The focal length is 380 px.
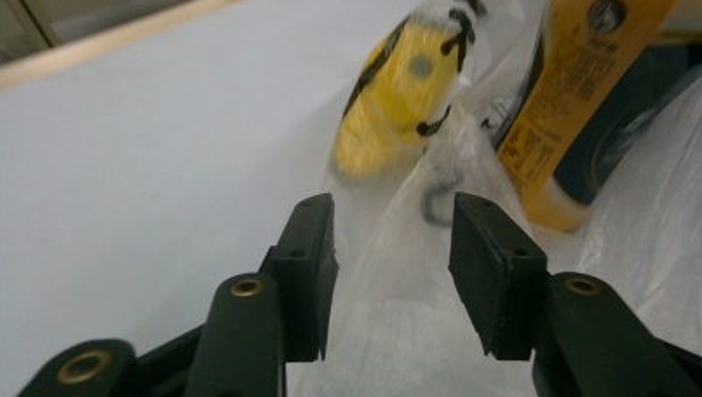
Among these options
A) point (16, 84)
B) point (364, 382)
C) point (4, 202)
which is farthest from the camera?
point (16, 84)

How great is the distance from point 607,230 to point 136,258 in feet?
0.81

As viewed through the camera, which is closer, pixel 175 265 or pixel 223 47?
pixel 175 265

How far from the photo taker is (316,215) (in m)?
0.10

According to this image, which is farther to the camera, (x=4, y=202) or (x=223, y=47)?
(x=223, y=47)

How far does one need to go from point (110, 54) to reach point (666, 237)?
392 mm

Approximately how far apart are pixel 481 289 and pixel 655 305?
0.16m

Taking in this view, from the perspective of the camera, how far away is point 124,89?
26.7cm

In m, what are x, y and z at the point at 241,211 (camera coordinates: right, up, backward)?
(-0.060, -0.007, -0.207)

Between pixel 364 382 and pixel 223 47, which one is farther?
pixel 223 47

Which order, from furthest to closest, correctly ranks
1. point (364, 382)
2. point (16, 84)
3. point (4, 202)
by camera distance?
point (16, 84), point (4, 202), point (364, 382)

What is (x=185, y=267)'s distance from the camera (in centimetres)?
18.5

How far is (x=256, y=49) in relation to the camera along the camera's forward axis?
0.30 metres

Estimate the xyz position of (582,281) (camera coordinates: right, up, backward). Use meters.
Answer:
(0.044, -0.016, -0.070)

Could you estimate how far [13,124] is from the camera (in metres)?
0.24

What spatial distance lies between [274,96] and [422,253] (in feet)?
0.51

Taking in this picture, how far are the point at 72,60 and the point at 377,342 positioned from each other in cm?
31.1

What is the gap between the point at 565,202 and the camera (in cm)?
16.8

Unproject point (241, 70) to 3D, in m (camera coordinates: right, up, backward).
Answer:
(-0.083, 0.097, -0.287)

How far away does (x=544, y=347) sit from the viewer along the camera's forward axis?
70mm

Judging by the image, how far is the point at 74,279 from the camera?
0.586 ft

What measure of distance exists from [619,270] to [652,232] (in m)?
0.04

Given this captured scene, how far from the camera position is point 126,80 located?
0.27 metres
